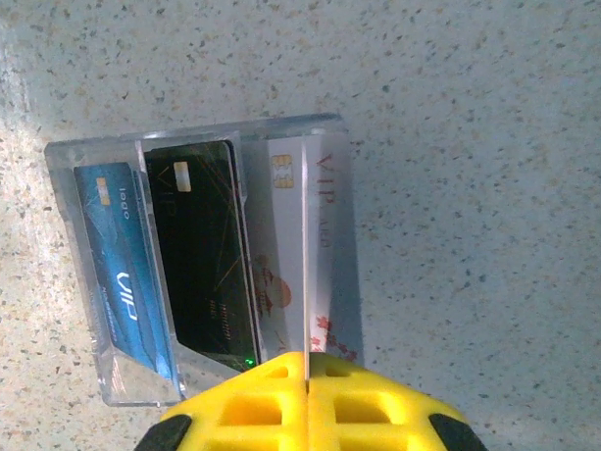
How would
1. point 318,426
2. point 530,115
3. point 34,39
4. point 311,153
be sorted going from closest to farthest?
point 318,426 < point 311,153 < point 34,39 < point 530,115

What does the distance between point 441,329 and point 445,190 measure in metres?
0.076

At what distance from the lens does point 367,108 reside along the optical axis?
179 millimetres

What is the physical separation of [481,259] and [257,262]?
0.124 m

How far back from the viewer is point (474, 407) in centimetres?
21.8

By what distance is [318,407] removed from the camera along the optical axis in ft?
0.210

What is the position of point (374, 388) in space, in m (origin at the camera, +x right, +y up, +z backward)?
(0.014, -0.030, -0.070)

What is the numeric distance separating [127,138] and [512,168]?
18.5 cm

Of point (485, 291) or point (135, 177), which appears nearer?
point (135, 177)

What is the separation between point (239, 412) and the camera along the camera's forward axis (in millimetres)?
70

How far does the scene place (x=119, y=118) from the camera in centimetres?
17.2

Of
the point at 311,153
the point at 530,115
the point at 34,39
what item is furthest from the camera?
the point at 530,115

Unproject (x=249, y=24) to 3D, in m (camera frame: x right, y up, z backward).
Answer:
(-0.022, 0.088, -0.168)

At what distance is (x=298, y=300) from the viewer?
0.143m

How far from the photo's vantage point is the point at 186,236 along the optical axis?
145 mm

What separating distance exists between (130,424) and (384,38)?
0.233 metres

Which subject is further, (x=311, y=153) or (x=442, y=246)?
(x=442, y=246)

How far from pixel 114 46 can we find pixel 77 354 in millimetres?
149

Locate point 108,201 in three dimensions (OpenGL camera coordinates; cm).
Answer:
(-7.5, 0.9, -14.9)

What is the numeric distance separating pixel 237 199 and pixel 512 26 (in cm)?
15.4

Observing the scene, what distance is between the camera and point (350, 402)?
0.229ft

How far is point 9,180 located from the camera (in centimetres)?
17.4

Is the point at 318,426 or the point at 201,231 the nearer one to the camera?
the point at 318,426
